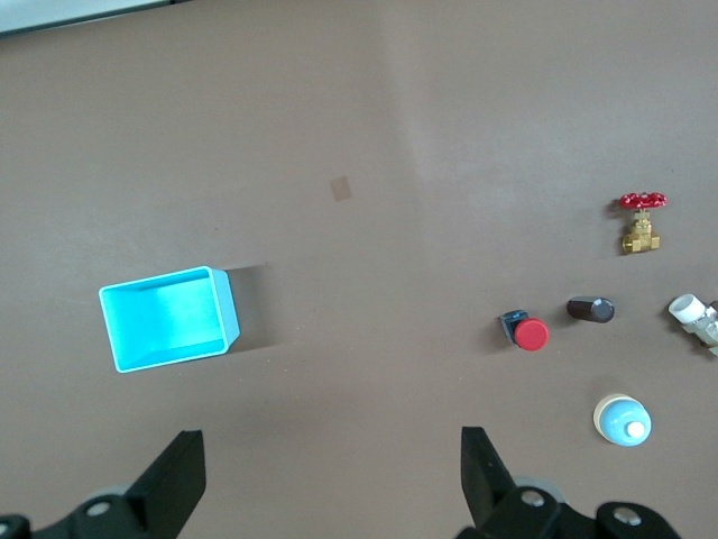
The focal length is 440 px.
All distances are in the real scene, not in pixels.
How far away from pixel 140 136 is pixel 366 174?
0.312m

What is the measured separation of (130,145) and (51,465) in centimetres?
46.8

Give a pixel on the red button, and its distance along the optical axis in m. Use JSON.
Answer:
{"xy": [526, 332], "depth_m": 0.499}

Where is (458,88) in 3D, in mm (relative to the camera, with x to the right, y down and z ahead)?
(125, -242, 563)

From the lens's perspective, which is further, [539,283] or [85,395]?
[85,395]

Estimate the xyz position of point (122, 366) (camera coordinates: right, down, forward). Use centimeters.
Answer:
(-29.6, 11.4, 53.4)

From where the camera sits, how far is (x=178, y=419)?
605 millimetres

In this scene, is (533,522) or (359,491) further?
(359,491)

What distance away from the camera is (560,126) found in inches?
22.04

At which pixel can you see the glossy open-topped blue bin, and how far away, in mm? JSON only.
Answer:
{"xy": [169, 318], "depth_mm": 598}

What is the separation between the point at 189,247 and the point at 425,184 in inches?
13.02

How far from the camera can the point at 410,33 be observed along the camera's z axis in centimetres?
56.2

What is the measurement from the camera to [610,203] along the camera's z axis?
22.13 inches

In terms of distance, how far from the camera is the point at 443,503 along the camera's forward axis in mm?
593

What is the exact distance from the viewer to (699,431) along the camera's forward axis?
572mm

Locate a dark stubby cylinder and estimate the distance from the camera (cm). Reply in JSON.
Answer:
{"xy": [591, 309], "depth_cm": 51.3}

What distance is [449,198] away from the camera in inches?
22.51

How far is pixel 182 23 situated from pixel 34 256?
1.249 ft

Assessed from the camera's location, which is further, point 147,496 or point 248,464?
point 248,464

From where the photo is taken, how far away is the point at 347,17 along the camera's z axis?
56.4 cm
